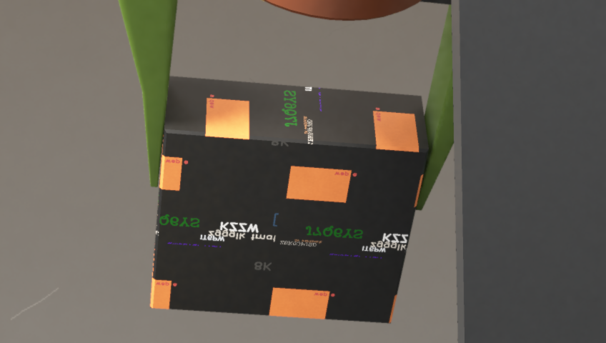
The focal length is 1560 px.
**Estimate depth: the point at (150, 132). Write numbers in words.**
Eighteen inches.

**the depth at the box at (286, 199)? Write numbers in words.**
Nineteen inches.

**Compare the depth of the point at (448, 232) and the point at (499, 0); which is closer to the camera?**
The point at (499, 0).

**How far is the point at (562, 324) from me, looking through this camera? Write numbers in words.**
Fourteen inches.

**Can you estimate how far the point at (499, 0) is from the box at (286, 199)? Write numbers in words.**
Seven inches.

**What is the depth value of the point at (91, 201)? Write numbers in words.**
Thirty-three inches.

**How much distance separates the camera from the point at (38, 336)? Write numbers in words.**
Thirty inches.

